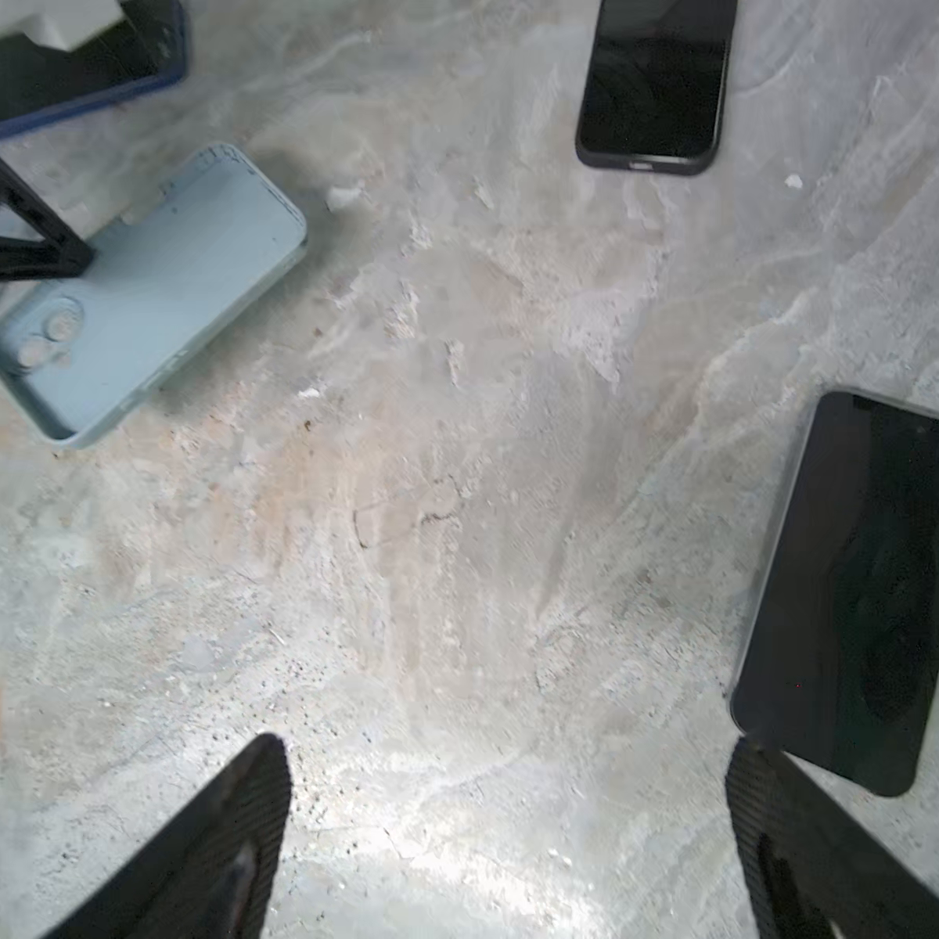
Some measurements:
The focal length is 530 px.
Which side of centre would the phone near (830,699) appear on in a copy of this photo wrongly mirrored left-to-right twice, left or right? -> right
Would the phone get closer to the centre if the camera's view shifted left? -> no
Would turning the camera to the left make the light blue case near (89,343) drift toward the edge of the frame? -> no
Splitting the photo down the middle, which half would be safe to throw away if the light blue case near (89,343) is needed, right or left? -> right
